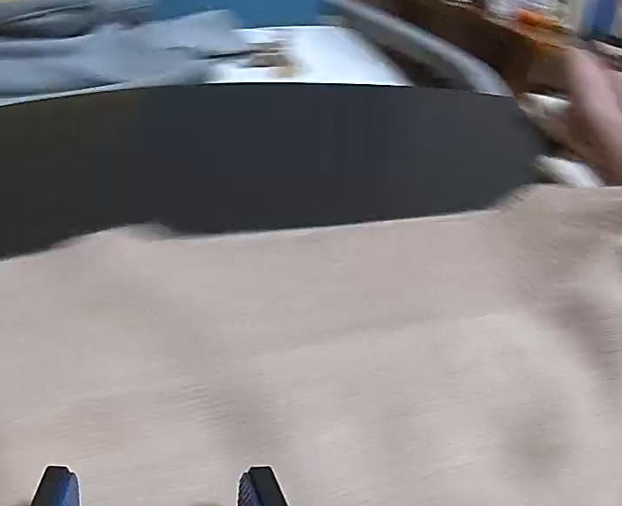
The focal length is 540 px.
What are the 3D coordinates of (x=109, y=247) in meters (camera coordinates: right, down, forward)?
(-0.076, -0.003, 0.196)

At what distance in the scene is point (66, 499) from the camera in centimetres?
9.5

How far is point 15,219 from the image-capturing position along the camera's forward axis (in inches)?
11.28

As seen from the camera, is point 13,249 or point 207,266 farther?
point 13,249

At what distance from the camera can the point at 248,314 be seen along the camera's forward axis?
180 mm

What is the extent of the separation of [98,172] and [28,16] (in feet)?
1.795

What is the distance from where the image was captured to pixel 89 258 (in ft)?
0.623

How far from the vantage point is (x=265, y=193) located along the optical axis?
1.140ft

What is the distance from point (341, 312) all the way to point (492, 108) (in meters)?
0.491

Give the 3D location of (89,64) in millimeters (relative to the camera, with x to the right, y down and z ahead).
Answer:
(-298, -282, 696)

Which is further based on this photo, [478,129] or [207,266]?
[478,129]

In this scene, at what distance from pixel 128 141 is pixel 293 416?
0.295 meters

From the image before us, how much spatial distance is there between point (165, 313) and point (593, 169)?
18.53 inches

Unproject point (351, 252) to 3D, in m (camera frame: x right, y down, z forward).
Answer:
(0.016, 0.000, 0.218)

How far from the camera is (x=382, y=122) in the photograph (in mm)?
483

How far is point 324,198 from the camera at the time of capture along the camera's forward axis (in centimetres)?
35.5

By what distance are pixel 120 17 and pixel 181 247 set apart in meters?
0.775

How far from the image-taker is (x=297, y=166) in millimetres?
385

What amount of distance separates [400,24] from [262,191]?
753 millimetres

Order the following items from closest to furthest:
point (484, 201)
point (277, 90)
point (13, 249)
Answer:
point (13, 249) < point (484, 201) < point (277, 90)

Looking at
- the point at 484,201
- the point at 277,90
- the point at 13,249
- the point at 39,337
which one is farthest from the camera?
the point at 277,90

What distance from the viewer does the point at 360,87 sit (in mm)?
552

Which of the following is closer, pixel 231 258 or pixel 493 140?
pixel 231 258
